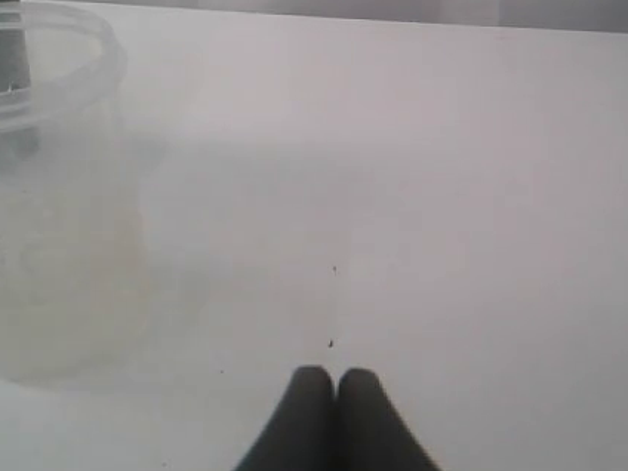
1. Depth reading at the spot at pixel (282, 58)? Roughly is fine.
From where the picture was taken, the spot at pixel (282, 58) is about 63 centimetres away.
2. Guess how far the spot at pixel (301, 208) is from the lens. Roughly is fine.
The spot at pixel (301, 208) sits 44 centimetres from the camera.
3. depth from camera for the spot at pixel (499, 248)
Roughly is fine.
From where the picture was taken, the spot at pixel (499, 248) is about 41 centimetres away.
